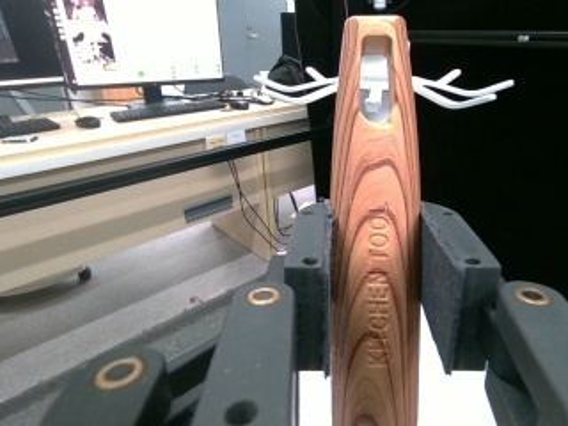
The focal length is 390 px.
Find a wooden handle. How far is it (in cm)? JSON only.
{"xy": [375, 267], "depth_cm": 9.6}
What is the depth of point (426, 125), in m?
1.268
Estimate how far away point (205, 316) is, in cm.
155.9
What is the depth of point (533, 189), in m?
1.081
